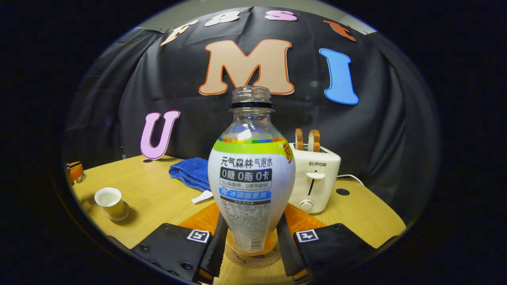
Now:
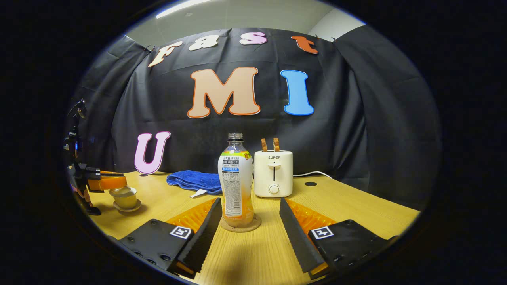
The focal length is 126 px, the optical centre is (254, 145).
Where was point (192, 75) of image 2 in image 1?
[207, 47]
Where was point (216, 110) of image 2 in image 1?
[236, 86]
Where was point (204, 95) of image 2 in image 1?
[221, 68]
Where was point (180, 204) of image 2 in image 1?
[179, 211]
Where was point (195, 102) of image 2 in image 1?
[209, 76]
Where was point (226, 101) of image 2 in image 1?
[250, 75]
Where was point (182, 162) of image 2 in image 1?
[191, 146]
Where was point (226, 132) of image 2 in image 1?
hidden
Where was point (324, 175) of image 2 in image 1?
[356, 180]
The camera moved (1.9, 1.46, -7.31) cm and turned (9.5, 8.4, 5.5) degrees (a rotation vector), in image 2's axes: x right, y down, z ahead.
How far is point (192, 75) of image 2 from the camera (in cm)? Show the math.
Match in image 1: (207, 47)
Lens distortion: too large to triangulate
Depth by eye ≈ 33.9 cm
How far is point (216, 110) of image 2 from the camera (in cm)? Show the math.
Match in image 1: (236, 86)
Lens distortion: too large to triangulate
Depth by eye ≈ 33.6 cm
